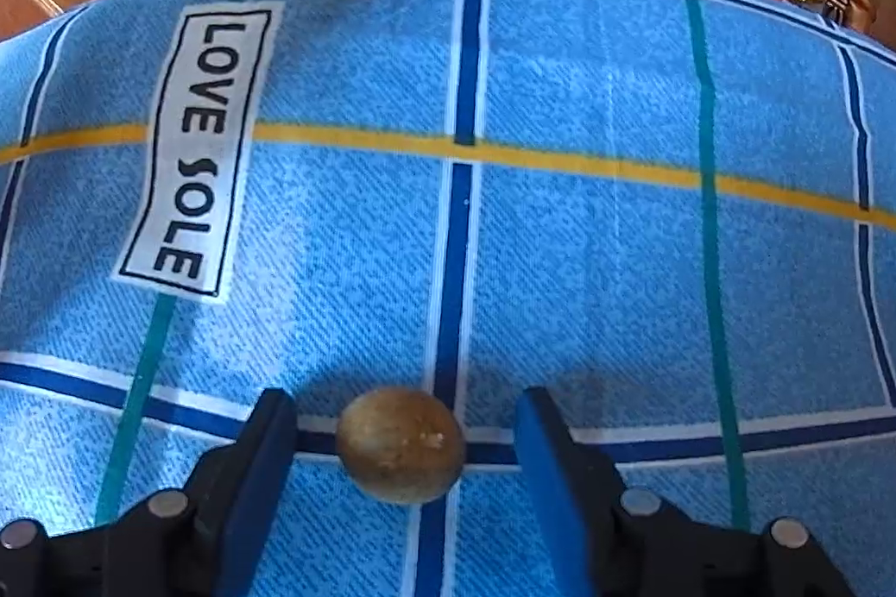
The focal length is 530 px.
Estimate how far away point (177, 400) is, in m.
0.12
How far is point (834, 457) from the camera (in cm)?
10.7
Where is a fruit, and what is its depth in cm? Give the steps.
Pixel: (400, 447)
Edge pixels: (337, 445), (464, 445)
Size in pixels = 464 − 337 = 127 px
Real size ≈ 2.6 cm
Distance from the camera = focal length × real size ÷ size in pixels = 530 × 2.6 ÷ 127 = 10.9 cm
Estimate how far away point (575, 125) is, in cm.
14.6
